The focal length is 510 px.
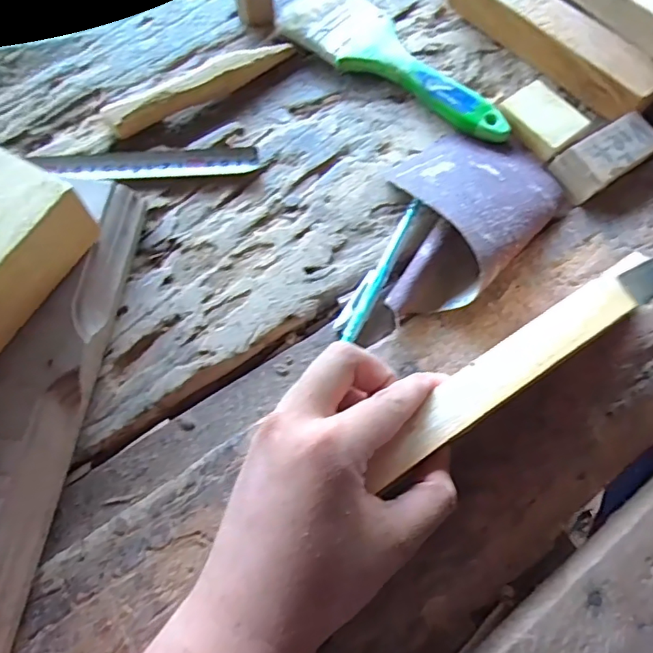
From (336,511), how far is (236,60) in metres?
0.33

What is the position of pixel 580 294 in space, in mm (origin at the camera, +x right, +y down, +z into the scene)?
(136, -17, 271)

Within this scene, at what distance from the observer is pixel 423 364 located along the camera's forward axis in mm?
295

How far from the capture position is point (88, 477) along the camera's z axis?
27.1 cm

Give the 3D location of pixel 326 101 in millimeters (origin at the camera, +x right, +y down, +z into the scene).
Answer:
(0, -168, 379)

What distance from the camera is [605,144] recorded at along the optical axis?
1.096ft

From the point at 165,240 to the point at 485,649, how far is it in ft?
0.94

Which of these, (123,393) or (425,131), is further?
(425,131)

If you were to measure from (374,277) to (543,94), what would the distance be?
183 mm

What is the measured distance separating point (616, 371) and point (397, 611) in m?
0.18

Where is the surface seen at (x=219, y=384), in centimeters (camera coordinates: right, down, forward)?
(-6.4, 3.5, 30.4)

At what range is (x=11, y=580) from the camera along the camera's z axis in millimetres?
236

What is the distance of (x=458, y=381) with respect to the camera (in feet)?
0.82

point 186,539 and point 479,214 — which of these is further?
point 479,214

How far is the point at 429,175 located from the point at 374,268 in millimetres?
70

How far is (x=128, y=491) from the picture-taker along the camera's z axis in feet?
0.89

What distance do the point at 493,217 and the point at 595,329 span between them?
86 mm

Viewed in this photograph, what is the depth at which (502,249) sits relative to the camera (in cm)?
29.4

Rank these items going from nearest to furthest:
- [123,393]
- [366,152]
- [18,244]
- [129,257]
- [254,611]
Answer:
[254,611] → [18,244] → [123,393] → [129,257] → [366,152]

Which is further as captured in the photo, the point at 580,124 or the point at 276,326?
the point at 580,124

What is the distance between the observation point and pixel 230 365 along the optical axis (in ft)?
0.97

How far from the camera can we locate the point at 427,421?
0.789 ft

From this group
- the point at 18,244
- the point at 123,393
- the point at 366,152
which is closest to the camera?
the point at 18,244
